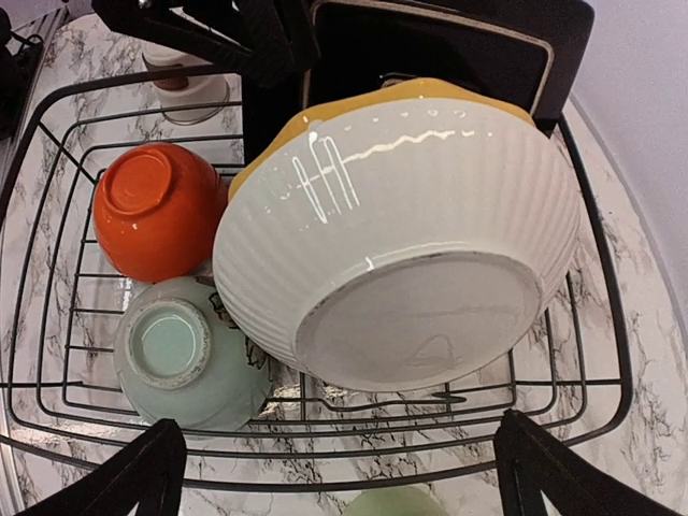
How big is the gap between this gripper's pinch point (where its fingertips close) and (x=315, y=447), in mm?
179

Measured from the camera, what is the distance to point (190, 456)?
9.36 inches

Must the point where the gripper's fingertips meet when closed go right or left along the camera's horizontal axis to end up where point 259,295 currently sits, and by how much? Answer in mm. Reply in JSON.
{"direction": "left", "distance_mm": 35}

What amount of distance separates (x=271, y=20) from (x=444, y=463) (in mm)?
298

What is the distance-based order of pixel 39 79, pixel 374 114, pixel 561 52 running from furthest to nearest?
pixel 39 79, pixel 561 52, pixel 374 114

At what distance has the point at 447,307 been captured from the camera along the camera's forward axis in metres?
0.148

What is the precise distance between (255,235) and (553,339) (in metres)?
0.278

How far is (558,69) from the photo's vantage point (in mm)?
183

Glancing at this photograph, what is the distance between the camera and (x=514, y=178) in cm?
13.2

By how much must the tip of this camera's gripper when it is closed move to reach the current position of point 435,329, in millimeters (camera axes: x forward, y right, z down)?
(62, 42, -19)

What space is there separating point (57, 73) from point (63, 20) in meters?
0.186

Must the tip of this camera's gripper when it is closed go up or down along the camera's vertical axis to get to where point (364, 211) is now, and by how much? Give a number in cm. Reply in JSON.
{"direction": "up", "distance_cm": 6.7}

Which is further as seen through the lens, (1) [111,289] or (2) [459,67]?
(1) [111,289]

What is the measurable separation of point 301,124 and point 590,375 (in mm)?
327

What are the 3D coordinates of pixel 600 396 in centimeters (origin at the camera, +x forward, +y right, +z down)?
(26.7, 24.7, 13.1)

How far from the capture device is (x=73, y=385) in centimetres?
24.5

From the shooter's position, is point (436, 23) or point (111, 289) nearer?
point (436, 23)

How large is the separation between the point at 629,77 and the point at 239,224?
486 mm

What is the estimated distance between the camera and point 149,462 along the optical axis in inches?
2.82

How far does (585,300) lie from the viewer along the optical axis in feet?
0.982

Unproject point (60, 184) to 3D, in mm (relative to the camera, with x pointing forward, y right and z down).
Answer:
(310, -289, -74)

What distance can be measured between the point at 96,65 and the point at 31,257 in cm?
27.1

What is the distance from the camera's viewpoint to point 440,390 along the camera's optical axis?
266mm

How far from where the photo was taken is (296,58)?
0.493 feet

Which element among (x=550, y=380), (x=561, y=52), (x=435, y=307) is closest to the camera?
(x=435, y=307)

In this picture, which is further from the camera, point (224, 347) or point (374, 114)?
point (224, 347)

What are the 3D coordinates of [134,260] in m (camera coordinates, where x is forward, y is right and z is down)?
(0.242, -0.146, 0.004)
